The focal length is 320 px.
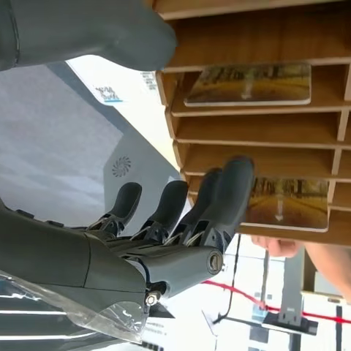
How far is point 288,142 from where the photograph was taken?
0.562ft

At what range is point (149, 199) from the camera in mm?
1246

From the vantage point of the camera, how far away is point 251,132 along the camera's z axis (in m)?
0.181

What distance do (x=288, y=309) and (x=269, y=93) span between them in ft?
10.921

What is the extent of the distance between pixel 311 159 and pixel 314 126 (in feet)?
0.075

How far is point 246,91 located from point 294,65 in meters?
0.025

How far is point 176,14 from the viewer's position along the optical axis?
13.6 centimetres

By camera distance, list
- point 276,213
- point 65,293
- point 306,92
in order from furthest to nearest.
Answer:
point 276,213 > point 306,92 > point 65,293

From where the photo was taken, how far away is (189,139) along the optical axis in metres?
0.192

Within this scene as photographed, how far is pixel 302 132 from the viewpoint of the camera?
6.77 inches

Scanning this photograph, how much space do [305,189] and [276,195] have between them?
0.057ft

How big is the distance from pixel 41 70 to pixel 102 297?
1.810 m

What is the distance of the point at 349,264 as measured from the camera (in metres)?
0.608

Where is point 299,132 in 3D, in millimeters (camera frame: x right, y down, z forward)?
(68, -24, 172)

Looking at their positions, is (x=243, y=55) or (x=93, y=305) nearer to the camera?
(x=93, y=305)

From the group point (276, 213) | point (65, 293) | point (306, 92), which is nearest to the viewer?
point (65, 293)

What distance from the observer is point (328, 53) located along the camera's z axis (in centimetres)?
13.6

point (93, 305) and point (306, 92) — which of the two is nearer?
point (93, 305)

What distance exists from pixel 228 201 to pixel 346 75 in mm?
82

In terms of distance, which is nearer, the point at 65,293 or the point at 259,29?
the point at 65,293

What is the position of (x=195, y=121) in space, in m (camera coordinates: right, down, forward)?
(0.013, -0.033, 0.196)

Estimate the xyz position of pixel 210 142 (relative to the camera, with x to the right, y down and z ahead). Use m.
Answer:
(0.021, -0.020, 0.187)

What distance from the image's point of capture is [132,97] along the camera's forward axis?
0.292 metres
